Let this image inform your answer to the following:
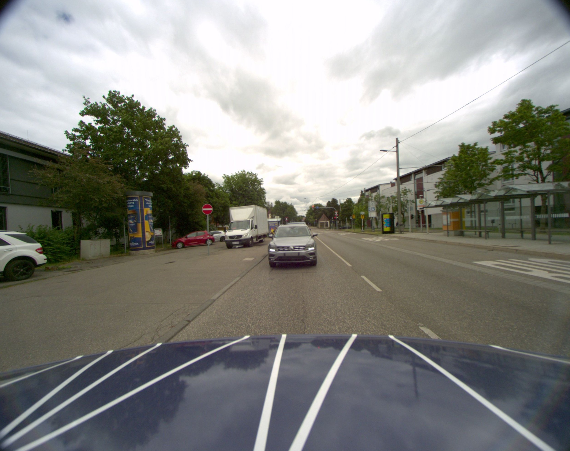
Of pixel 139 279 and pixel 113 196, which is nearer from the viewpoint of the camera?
pixel 139 279

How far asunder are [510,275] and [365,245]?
32.3 feet

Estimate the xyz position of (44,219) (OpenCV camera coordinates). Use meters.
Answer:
(-17.36, -0.42, 15.01)

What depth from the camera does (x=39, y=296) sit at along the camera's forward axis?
19.2 ft

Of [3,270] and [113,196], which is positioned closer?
[3,270]

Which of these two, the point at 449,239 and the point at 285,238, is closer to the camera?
the point at 285,238

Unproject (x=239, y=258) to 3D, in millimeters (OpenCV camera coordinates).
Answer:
(-2457, 1776, 11100)

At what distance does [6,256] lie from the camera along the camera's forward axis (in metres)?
6.99

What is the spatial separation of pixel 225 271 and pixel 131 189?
1336cm

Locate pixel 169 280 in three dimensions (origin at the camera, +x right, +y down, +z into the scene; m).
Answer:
(-3.87, 1.84, 6.88)

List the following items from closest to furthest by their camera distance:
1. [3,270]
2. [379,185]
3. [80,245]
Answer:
[3,270], [80,245], [379,185]

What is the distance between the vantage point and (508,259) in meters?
8.19

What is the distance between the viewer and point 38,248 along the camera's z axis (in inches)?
314

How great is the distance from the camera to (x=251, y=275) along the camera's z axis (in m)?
7.35

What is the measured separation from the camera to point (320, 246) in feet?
51.2

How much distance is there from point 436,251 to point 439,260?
234cm

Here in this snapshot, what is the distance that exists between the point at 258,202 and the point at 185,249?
36983mm

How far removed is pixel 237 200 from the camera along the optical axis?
5594cm

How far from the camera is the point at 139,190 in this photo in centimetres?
1662

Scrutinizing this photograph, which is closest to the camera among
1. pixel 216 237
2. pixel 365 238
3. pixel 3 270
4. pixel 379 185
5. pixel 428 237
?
pixel 3 270

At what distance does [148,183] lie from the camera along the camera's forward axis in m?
19.4

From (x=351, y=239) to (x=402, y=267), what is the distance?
15558 millimetres

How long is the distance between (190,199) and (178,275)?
17.0 m
